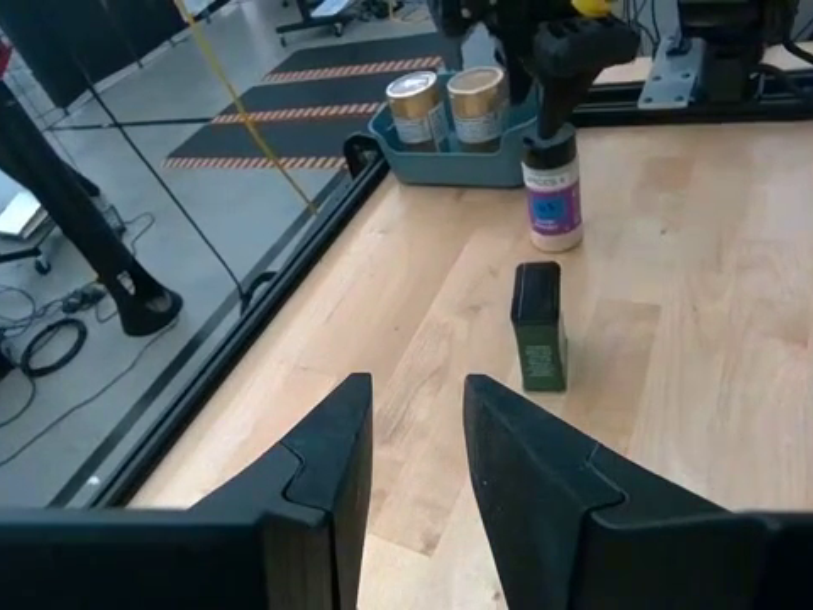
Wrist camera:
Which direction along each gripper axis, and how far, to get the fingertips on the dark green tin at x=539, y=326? right 10.3cm / down 7.7cm / forward 23.9cm
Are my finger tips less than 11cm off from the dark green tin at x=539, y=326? nope
